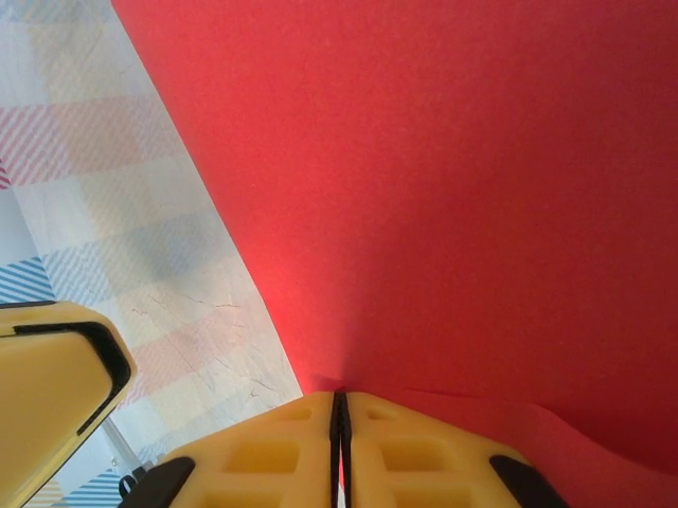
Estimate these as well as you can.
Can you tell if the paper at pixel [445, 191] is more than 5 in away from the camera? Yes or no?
No
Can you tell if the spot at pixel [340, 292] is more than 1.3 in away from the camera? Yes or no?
Yes
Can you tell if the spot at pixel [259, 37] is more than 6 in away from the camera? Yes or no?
No
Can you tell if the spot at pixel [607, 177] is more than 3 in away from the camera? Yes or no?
No
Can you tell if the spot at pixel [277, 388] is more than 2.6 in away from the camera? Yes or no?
Yes
